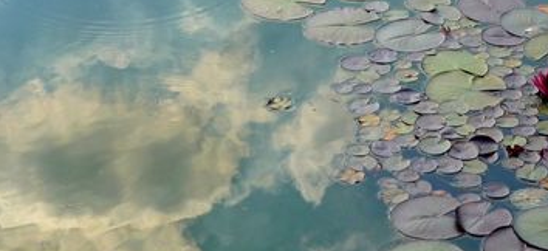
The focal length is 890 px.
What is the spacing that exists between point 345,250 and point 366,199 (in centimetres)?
26

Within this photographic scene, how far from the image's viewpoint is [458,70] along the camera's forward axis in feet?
13.4

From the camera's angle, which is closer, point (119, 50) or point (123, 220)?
point (123, 220)

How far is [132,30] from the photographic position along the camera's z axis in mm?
4692

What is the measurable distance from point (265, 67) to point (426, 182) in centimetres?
114

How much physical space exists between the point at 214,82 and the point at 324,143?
74cm

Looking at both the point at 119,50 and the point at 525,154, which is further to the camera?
the point at 119,50

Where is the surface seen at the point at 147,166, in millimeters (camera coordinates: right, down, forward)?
(-550, 179, 3867)

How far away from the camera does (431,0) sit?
4.58m

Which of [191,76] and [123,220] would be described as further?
[191,76]

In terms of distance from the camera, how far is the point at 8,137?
4.10 meters

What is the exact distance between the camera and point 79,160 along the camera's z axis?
3.94m

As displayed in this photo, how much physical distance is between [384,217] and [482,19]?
56.8 inches

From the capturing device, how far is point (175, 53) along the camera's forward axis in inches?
178

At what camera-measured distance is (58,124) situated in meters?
4.13

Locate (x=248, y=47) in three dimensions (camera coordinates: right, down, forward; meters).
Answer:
(-0.13, -0.39, 4.48)

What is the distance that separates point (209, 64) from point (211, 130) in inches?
20.6

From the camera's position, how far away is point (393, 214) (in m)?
3.43

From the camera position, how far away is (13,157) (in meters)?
4.00

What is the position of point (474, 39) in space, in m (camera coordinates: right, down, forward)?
(0.96, -0.41, 4.30)

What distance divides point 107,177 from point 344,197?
104 cm
